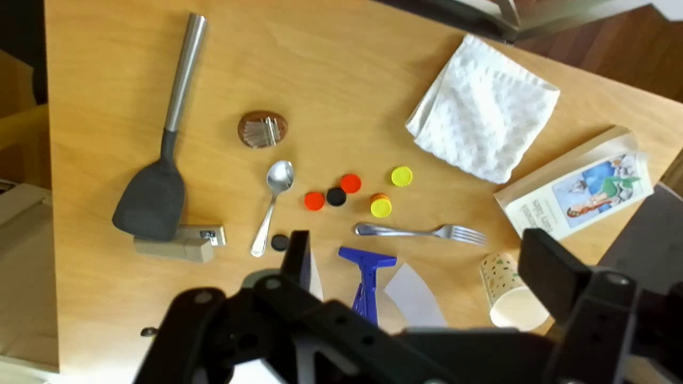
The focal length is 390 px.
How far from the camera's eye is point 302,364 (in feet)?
0.319

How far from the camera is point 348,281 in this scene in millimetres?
694

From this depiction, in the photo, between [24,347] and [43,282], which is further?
[43,282]

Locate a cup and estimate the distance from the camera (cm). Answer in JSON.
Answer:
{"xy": [503, 287], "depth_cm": 57.8}

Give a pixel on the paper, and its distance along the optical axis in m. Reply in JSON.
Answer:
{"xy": [416, 295], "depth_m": 0.688}

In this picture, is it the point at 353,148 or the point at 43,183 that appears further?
the point at 43,183

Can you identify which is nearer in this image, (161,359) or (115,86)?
(161,359)

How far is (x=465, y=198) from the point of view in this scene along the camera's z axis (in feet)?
2.007

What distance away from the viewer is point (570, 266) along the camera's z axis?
12.6cm

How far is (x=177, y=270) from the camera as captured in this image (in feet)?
2.261

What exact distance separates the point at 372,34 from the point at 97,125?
41.4 centimetres

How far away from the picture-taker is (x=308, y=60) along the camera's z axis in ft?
1.718

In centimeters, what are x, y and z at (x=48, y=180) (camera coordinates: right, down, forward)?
(-112.0, -5.5, 148.9)

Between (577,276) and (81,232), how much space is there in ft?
2.421

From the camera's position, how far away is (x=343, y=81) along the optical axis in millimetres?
536

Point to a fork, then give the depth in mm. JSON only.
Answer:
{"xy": [416, 231], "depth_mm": 638}

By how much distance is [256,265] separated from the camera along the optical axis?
0.682 meters

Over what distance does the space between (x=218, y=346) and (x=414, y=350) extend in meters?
0.055

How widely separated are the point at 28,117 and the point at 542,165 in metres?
1.243

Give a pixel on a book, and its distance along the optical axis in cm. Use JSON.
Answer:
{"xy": [576, 186], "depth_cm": 56.3}

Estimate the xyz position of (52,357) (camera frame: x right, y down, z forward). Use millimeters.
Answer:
(-688, 384, 927)
